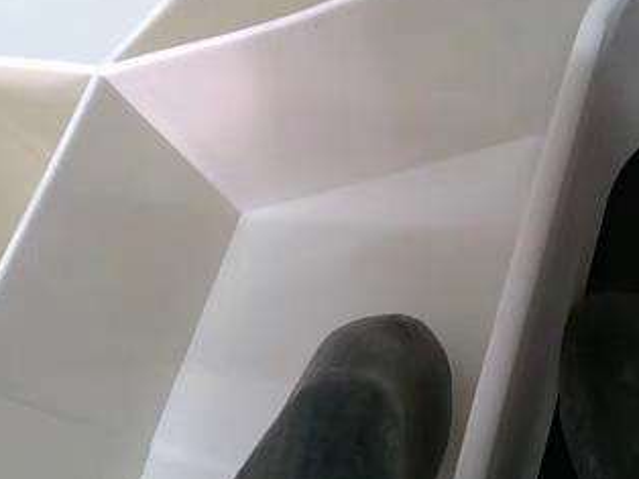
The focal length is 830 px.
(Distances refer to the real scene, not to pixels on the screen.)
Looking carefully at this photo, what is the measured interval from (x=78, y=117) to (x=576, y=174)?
0.068 meters

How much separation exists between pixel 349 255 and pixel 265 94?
3.0 centimetres

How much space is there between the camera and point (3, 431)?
11.2cm

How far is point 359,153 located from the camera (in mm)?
136

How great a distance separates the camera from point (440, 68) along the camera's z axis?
118 mm

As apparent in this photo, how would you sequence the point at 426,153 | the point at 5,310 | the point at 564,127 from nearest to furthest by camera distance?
1. the point at 564,127
2. the point at 5,310
3. the point at 426,153

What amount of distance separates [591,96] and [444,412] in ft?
0.139

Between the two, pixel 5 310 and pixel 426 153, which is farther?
pixel 426 153

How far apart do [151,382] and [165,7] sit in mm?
57

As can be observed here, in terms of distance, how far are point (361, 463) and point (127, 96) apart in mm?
76

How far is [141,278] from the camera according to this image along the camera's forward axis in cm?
13.3

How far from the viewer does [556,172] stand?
3.21 inches

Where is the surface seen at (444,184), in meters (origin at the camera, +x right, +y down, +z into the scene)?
(0.021, -0.009, 0.135)

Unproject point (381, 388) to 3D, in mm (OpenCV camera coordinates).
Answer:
(6, 14, 77)

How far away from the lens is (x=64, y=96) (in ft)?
0.440

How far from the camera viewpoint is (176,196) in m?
0.138

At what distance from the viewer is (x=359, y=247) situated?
137mm

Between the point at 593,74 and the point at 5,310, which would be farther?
the point at 5,310

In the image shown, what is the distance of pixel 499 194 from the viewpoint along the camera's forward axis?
130mm

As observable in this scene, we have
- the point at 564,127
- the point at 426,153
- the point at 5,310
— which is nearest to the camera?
the point at 564,127

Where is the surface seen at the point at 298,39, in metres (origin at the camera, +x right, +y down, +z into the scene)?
(-0.002, -0.026, 0.113)

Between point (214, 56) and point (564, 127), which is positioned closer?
point (564, 127)
